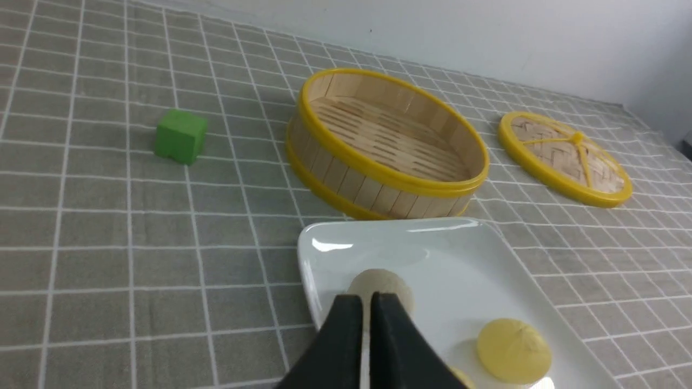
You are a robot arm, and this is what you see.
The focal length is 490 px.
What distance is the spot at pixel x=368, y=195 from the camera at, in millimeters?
471 millimeters
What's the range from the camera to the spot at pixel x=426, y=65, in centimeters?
94.0 centimeters
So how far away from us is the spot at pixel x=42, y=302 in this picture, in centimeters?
31.4 centimeters
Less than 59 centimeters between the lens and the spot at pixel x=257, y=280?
yes
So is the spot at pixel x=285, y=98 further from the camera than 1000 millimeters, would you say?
no
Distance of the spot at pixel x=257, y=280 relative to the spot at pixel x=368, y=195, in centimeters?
14.1 centimeters
